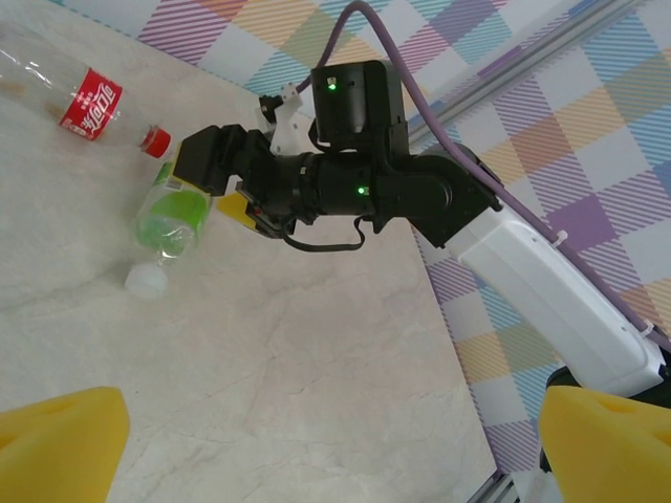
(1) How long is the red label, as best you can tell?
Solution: Roughly 58 millimetres.
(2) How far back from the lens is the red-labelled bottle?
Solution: Roughly 348 millimetres.
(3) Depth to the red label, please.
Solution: Roughly 371 millimetres.
